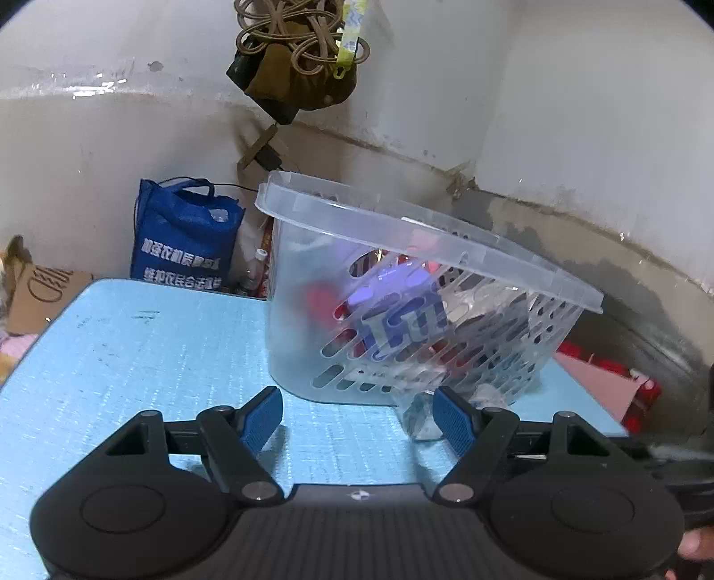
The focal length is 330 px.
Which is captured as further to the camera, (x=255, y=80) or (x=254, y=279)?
(x=254, y=279)

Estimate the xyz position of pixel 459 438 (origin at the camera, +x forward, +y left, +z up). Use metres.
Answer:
(0.112, -0.038, -0.044)

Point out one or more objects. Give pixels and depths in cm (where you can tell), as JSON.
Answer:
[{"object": "clear plastic basket", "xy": [402, 232]}, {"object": "blue tote bag", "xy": [182, 237], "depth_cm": 64.1}, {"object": "light blue table", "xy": [133, 357], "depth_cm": 19.3}, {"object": "cardboard box", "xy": [39, 295]}]

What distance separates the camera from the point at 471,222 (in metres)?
1.252

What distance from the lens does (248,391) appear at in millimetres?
208

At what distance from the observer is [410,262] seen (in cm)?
17.1

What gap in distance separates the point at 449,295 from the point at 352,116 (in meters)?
0.885

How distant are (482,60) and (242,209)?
3.626ft

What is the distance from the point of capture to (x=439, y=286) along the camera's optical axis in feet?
0.611

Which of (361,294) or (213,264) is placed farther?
(213,264)

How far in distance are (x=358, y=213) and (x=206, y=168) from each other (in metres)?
0.755

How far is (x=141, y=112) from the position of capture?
0.544 meters

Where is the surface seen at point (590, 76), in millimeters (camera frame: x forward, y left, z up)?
(765, -886, 908)

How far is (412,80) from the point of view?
2.896 ft

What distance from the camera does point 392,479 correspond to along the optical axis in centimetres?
17.5

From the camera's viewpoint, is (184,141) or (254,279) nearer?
(184,141)

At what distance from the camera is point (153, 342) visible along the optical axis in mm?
216

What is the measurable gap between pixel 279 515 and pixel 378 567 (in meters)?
0.021
